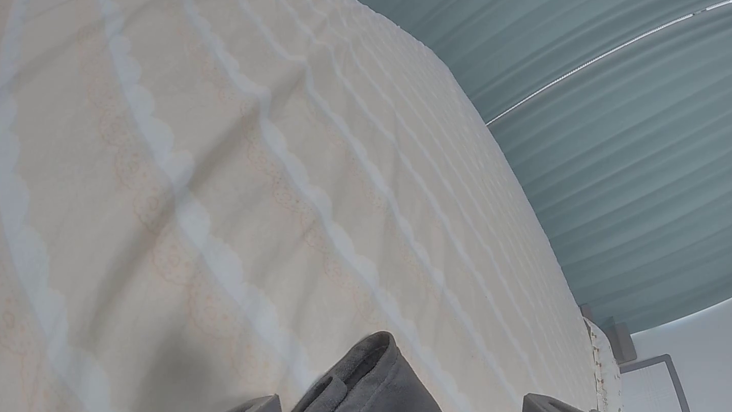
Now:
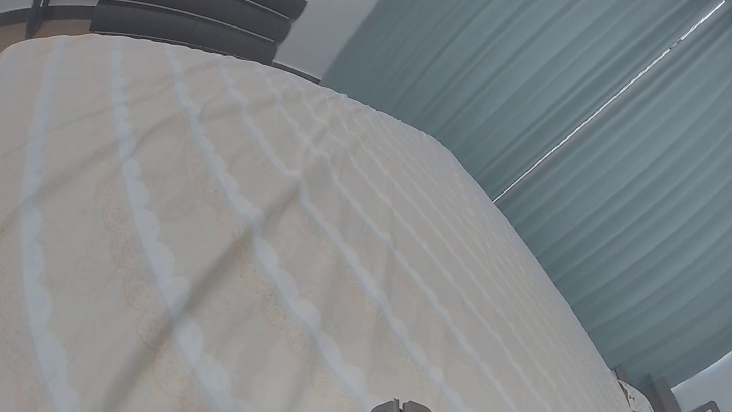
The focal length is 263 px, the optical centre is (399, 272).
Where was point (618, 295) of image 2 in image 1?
[595, 237]
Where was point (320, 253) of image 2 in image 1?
[328, 142]
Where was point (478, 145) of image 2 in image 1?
[476, 65]
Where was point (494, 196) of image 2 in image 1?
[488, 120]
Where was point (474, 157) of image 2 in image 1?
[470, 76]
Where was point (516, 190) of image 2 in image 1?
[510, 117]
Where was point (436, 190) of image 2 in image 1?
[434, 101]
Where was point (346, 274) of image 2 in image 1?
[355, 166]
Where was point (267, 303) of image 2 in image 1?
[278, 186]
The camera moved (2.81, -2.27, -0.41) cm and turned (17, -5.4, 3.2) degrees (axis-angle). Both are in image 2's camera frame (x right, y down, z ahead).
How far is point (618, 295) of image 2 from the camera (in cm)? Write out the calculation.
Same point in image 1: (595, 237)
Lens distortion: too large to triangulate
Depth ≈ 124.3 cm
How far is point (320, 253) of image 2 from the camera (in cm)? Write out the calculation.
Same point in image 1: (328, 142)
Lens distortion: too large to triangulate
Depth ≈ 22.2 cm
